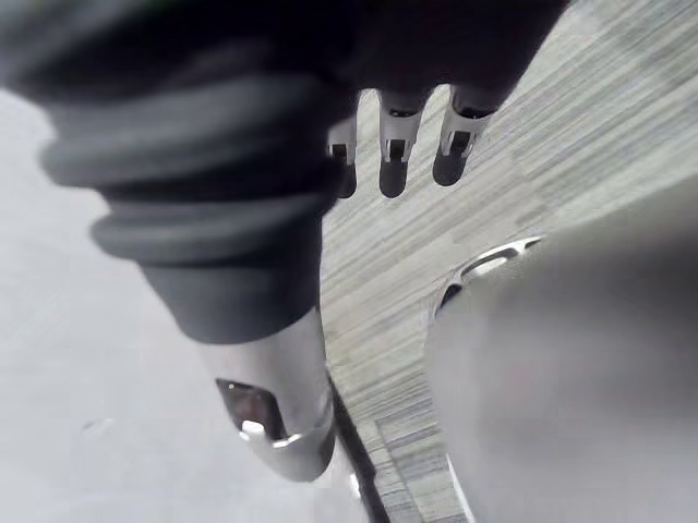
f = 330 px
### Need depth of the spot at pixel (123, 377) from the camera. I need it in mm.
The z-distance from the camera to the spot at pixel (123, 377) is 449 mm.

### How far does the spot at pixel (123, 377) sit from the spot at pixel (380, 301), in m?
distance from the spot at pixel (380, 301) to the spot at pixel (123, 377) is roughly 0.459 m

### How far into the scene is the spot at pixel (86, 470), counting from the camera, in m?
Seen from the camera, the spot at pixel (86, 470) lies at a depth of 0.365 m.

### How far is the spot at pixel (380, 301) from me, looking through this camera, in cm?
The spot at pixel (380, 301) lies at roughly 69.5 cm from the camera.

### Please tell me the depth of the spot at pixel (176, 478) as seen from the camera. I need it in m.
Measured from the camera, the spot at pixel (176, 478) is 0.436 m away.

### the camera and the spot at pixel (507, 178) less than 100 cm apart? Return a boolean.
True

